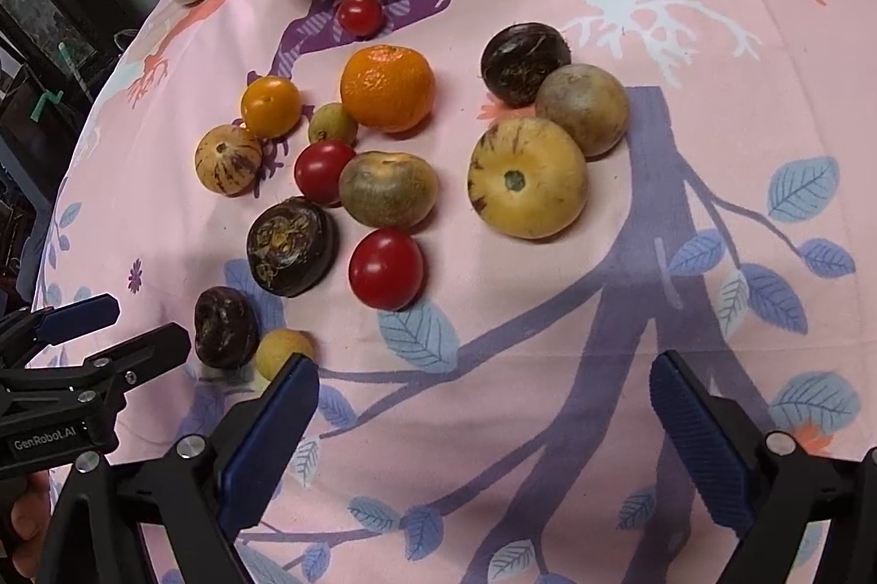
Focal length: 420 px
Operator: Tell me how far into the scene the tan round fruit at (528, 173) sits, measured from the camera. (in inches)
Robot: About 5.8 in.
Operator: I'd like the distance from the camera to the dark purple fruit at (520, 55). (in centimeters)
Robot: Close to 16.6 cm.
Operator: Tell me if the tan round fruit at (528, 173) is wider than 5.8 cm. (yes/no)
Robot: No
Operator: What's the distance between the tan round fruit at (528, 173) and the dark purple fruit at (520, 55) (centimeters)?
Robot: Straight line: 5.8 cm.
